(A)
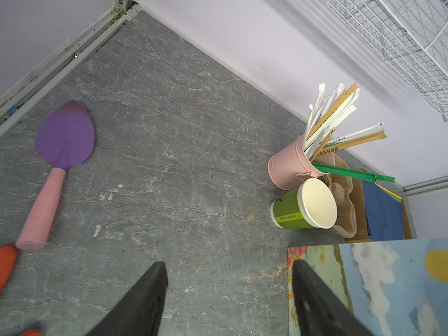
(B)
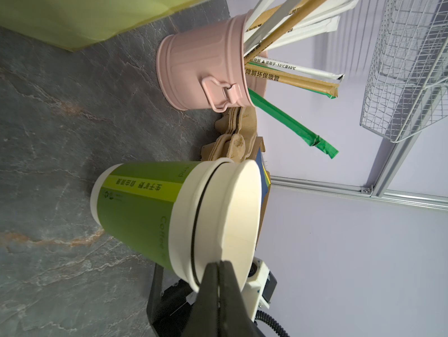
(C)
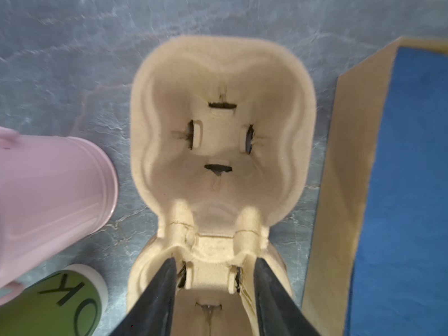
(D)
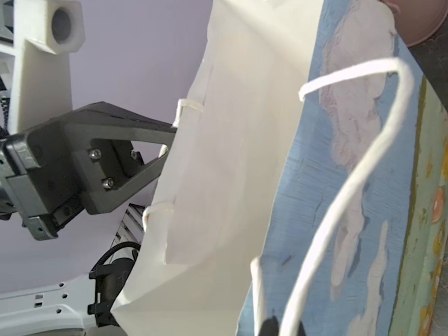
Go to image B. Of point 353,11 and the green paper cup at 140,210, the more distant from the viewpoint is point 353,11.
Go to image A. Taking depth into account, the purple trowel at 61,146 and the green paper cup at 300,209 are 40.5 cm apart.
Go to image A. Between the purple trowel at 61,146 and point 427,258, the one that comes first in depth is point 427,258.
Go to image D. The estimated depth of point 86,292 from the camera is 46.8 cm.
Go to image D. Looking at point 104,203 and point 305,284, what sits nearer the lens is point 305,284.
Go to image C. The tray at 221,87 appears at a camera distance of 12.8 cm.
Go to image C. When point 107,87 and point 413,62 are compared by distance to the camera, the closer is point 413,62.
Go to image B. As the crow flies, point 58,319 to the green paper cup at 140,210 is 14.2 cm.
